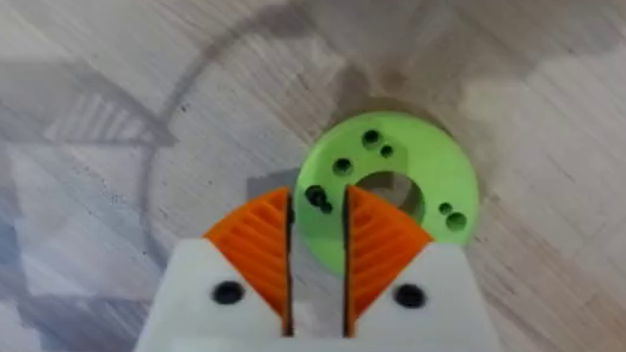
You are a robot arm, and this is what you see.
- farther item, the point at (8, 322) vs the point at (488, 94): The point at (8, 322).
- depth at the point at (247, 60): 215 millimetres.
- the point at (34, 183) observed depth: 240 millimetres.
